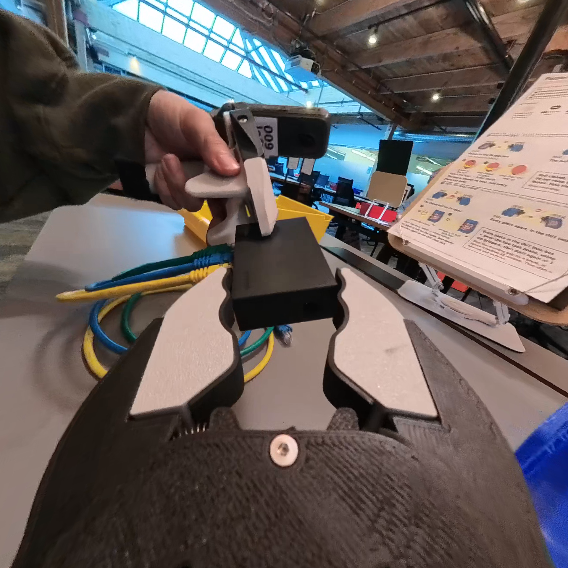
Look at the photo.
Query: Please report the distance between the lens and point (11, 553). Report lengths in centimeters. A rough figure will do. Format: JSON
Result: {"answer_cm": 10}
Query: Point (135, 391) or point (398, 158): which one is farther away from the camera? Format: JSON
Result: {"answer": "point (398, 158)"}
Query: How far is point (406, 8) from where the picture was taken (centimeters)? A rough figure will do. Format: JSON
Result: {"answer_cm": 354}
